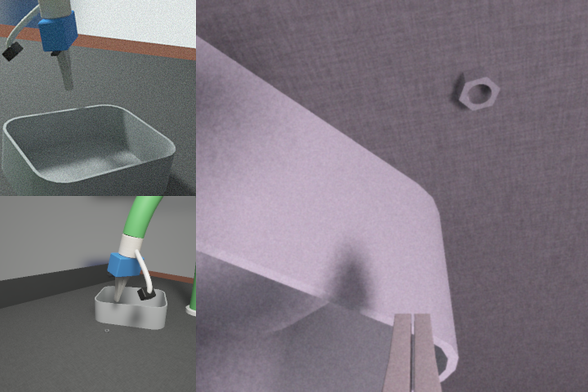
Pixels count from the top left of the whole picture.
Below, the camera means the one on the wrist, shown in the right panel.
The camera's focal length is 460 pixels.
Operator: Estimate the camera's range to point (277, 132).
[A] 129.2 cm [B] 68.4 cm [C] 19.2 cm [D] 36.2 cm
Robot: [C] 19.2 cm
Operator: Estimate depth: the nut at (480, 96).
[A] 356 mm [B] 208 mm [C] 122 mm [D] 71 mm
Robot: [B] 208 mm
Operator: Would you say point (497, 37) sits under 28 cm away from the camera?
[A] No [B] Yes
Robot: [B] Yes
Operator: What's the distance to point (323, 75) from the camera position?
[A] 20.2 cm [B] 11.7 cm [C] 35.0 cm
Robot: [A] 20.2 cm
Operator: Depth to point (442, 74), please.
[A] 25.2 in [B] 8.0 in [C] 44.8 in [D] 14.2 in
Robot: [B] 8.0 in
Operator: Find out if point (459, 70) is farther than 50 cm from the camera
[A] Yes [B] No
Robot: [B] No
